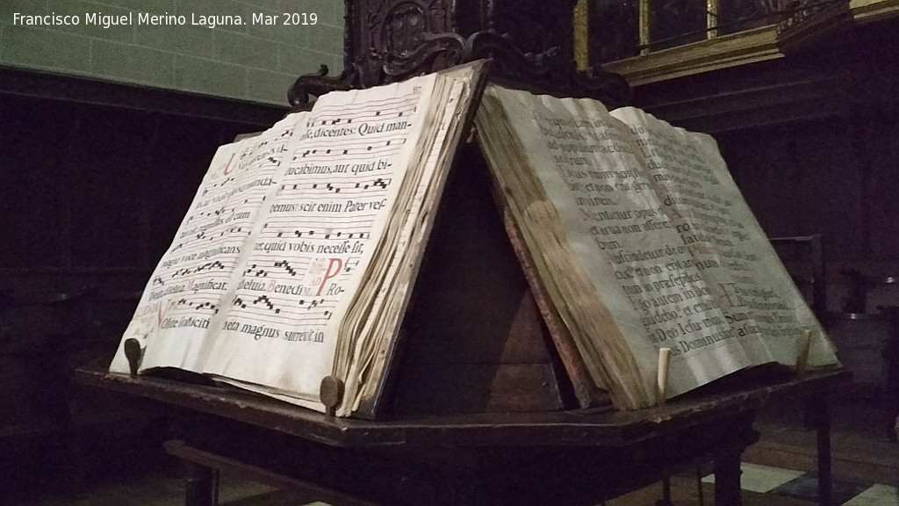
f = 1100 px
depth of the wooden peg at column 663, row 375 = 1.91 m
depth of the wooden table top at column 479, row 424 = 1.78 m
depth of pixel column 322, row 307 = 1.95 m
